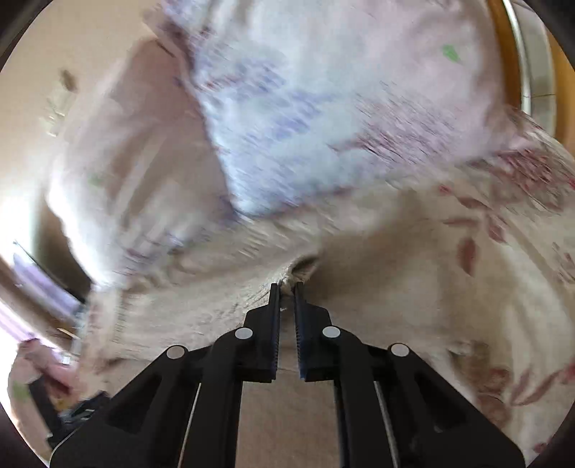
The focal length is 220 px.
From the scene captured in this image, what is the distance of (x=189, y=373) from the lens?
61mm

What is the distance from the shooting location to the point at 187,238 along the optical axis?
331 millimetres

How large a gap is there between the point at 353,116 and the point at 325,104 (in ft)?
0.093

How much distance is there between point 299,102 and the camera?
0.626 ft

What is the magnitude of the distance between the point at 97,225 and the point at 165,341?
0.234 metres

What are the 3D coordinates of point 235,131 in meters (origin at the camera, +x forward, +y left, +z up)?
(0.229, 0.058, 0.117)

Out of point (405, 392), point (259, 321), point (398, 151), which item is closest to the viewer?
point (405, 392)

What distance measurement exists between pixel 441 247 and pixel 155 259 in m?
0.440

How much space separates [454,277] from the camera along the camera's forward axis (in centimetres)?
13.9

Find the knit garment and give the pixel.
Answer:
(302, 268)

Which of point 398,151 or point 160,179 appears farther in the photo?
point 160,179

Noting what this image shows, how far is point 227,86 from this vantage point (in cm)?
20.7

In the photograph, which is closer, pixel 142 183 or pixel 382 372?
pixel 382 372

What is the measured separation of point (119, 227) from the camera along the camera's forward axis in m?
0.289

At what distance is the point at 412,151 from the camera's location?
0.606 feet

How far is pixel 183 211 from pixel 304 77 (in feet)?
0.785

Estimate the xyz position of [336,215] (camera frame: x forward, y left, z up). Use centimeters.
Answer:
(23.1, -5.2, 1.9)

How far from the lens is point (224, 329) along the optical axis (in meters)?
0.209
